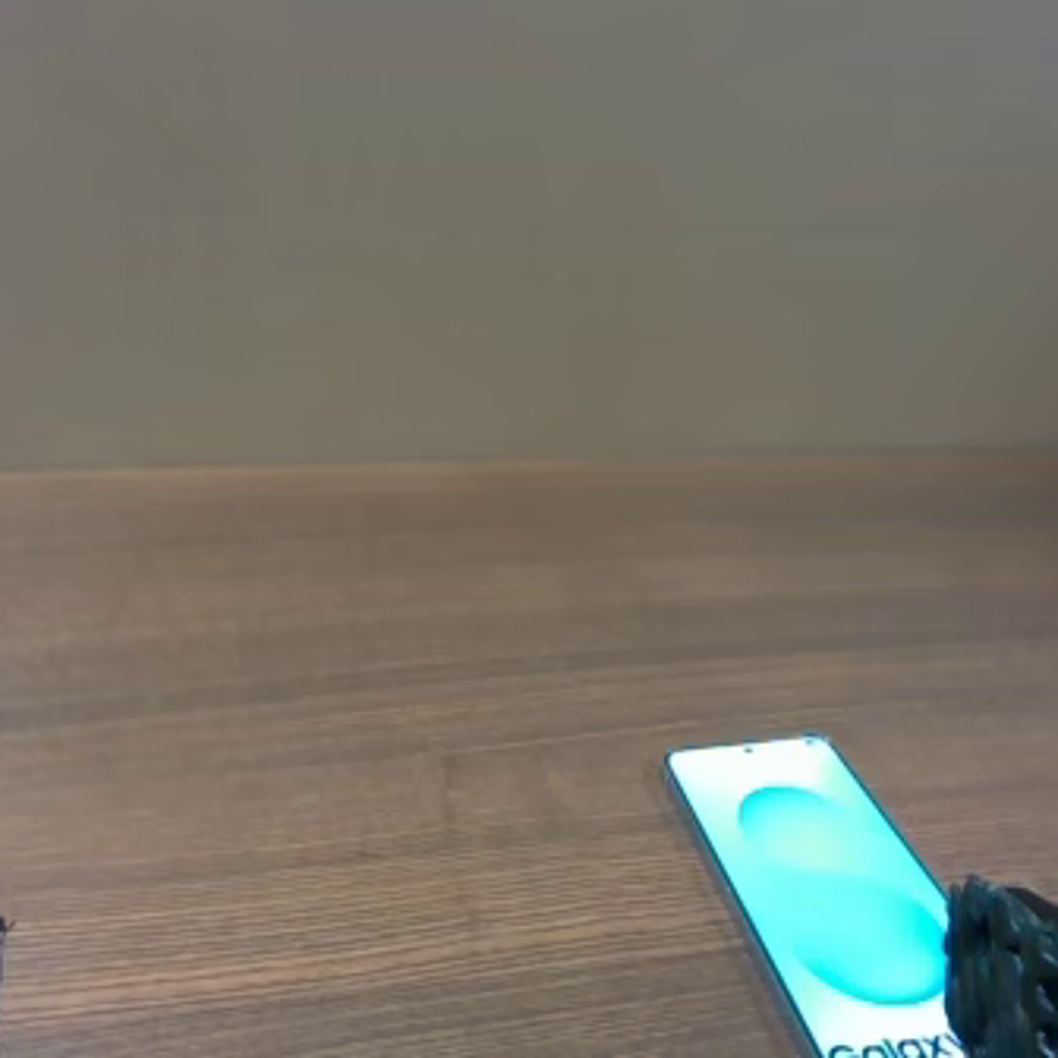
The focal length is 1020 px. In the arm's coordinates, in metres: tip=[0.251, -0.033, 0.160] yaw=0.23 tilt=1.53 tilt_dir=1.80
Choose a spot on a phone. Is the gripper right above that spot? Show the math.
Phone: pixel (823, 914)
Going straight down, the gripper lands: below the image
Error right in the image: about 0.115 m
Error up in the image: about 0.161 m
Image right, in the arm's axes = (cos(yaw), sin(yaw)) = (cos(0.23), sin(0.23)) = (0.974, 0.228)
Image up, in the arm's axes = (-sin(yaw), cos(yaw)) = (-0.228, 0.974)
Move = error right * image right + error up * image up = 0.115 * (0.974, 0.228) + 0.161 * (-0.228, 0.974) = (0.075, 0.183) m
New position = tip + move = (0.251, -0.033) + (0.075, 0.183) = (0.326, 0.150) m
Length of the move = sqrt(0.075^2 + 0.183^2) = 0.198 m
Lined up (within 0.02 m)? 0.198 >= 0.02, so no
